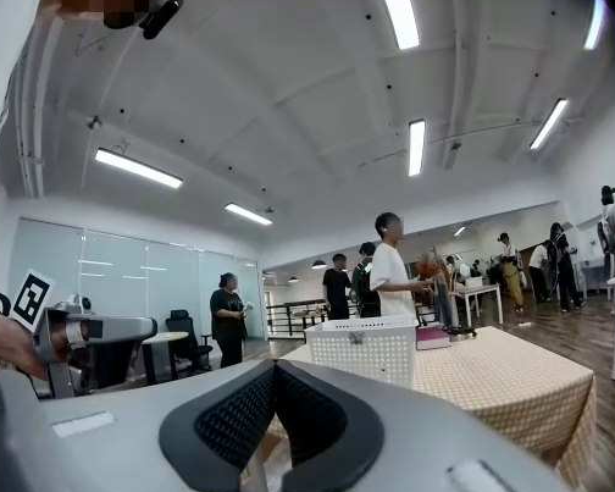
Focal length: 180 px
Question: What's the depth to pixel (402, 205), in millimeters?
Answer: The camera is 3954 mm from pixel (402, 205).

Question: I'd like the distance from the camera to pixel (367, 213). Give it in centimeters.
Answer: Roughly 428.8 cm from the viewpoint.

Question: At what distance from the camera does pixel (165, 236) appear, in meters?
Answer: Somewhere near 2.837 m.

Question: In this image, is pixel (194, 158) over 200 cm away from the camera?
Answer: yes

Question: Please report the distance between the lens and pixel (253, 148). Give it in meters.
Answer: It's 2.958 m away.

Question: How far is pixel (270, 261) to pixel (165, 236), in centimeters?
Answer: Roughly 291.4 cm.

